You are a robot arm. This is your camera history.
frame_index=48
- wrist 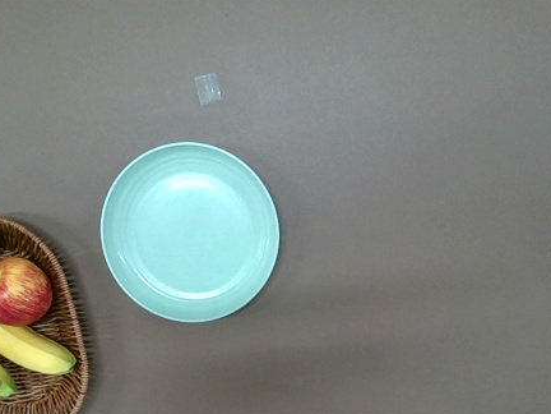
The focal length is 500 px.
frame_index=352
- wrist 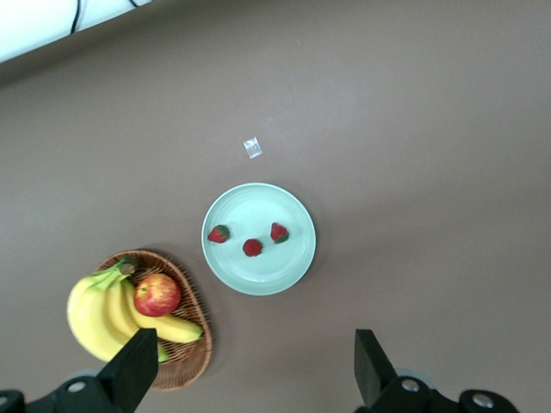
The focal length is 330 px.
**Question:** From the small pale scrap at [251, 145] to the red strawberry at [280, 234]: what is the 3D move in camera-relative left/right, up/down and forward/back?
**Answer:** 49mm right, then 152mm down, then 12mm back

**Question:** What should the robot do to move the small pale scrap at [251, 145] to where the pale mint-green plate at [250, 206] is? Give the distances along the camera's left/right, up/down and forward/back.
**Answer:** 4mm left, then 105mm down, then 11mm forward

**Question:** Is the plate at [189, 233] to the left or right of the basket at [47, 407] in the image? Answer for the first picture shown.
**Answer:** right

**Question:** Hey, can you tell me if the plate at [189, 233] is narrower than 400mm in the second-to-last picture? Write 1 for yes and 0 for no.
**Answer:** 1

